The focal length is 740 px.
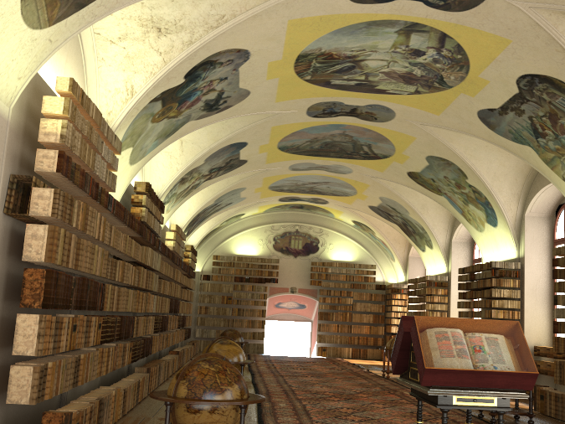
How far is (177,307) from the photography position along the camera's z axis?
27378mm

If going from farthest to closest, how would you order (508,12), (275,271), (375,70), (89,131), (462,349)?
1. (275,271)
2. (375,70)
3. (508,12)
4. (89,131)
5. (462,349)

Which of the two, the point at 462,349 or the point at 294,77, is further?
the point at 294,77

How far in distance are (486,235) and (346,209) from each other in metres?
12.4

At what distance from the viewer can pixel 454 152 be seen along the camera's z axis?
21.1 metres

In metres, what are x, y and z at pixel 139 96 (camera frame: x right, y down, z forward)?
(-2.58, -2.08, 13.53)

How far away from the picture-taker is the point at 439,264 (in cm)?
3081

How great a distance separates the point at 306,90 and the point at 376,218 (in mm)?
18765

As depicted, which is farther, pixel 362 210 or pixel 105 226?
pixel 362 210

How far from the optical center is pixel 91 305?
39.3 feet

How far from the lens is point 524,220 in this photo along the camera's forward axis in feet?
71.6

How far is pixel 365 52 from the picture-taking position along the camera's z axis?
1556 centimetres

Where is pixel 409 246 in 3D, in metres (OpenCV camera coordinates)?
(6.45, 1.76, 37.34)

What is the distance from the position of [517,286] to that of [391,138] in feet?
18.9

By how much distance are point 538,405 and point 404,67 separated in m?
8.29

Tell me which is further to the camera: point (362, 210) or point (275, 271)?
point (275, 271)

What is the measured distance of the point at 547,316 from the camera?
21.5 meters

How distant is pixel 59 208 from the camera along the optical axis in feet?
31.6

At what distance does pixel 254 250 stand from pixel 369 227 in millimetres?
6242

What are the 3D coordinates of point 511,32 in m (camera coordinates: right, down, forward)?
(4.20, -3.29, 13.29)

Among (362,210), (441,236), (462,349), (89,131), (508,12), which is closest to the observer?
(462,349)

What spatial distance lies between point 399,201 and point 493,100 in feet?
43.0

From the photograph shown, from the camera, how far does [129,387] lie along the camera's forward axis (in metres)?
13.7
